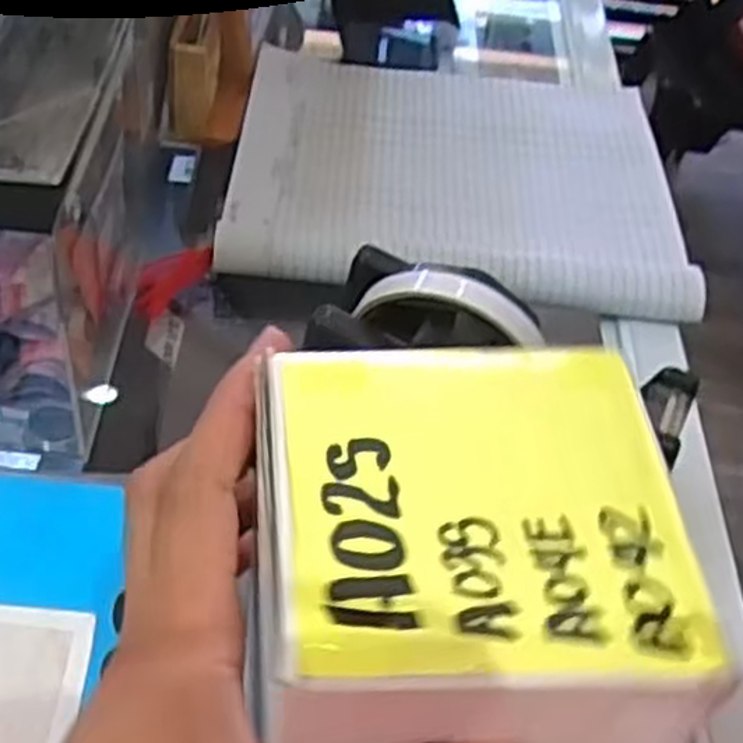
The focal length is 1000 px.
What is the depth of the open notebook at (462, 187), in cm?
58.0
